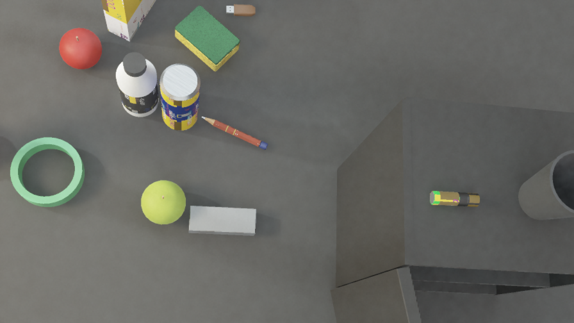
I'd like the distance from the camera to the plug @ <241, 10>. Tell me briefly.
Around 1015 mm.
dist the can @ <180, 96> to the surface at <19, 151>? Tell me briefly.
About 251 mm.
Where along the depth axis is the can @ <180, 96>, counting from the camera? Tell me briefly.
Maybe 829 mm.
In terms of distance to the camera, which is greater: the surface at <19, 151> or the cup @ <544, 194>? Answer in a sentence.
I think the surface at <19, 151>.
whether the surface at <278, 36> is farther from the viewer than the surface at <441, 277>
yes
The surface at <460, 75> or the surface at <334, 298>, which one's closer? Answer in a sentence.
The nearer one is the surface at <334, 298>.
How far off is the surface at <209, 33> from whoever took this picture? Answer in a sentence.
I'd estimate 971 mm.
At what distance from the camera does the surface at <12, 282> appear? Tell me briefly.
Around 860 mm.
